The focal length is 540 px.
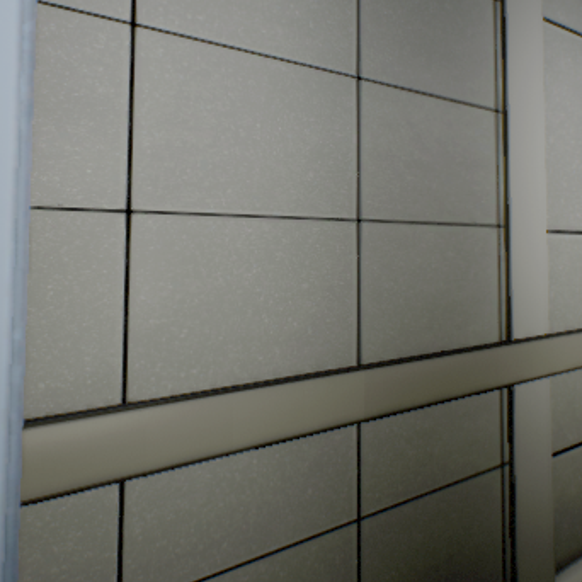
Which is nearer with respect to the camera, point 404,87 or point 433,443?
point 404,87

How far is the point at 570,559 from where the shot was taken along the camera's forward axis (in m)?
2.84

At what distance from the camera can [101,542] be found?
4.55ft

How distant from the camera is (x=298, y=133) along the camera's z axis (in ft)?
5.44

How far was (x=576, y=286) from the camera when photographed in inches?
110

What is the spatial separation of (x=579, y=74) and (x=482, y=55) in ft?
2.74

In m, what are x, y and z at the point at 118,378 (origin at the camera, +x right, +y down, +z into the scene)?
(-0.43, 0.21, 1.37)

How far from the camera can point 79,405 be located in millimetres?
1315

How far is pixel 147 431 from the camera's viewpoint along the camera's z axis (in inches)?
54.5

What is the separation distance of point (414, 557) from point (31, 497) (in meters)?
1.42

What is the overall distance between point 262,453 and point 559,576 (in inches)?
71.1

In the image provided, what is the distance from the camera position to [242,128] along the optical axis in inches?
60.2

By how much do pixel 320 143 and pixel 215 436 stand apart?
93cm

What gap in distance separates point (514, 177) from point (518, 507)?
136 centimetres

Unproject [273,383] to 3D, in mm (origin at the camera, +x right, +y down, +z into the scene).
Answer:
(-58, 253, 1618)

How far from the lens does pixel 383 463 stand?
200 centimetres

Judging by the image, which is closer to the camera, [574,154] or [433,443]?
[433,443]

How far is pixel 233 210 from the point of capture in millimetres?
1536

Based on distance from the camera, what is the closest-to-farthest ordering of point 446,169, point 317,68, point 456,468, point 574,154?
point 317,68
point 446,169
point 456,468
point 574,154

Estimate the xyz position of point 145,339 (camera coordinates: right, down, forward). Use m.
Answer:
(-0.38, 0.12, 1.40)

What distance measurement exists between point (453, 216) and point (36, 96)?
1.58 meters

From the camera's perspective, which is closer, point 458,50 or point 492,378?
point 458,50

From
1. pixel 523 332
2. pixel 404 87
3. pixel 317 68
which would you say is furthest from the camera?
pixel 523 332
